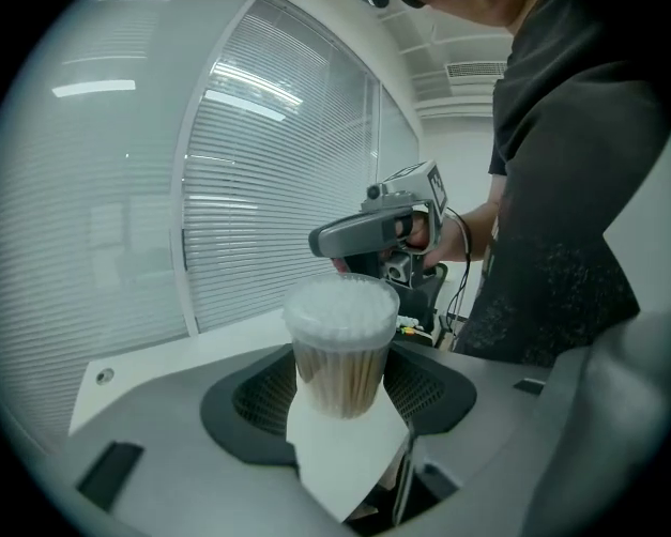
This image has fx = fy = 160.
Give the depth of the surface at <422, 169> relative to the camera.
Options: 27.0 centimetres | 15.6 centimetres
Answer: 15.6 centimetres
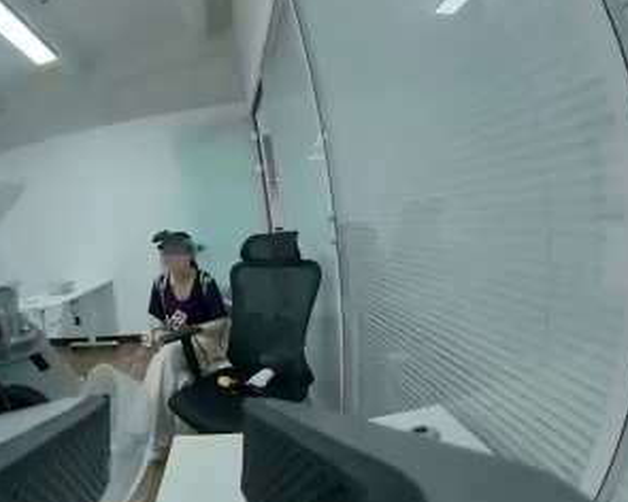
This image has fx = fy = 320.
Give the depth of the seated person near <184, 303> relative to the camera.
Options: 77.6 centimetres | 358.5 centimetres | 166.8 centimetres
Answer: 166.8 centimetres
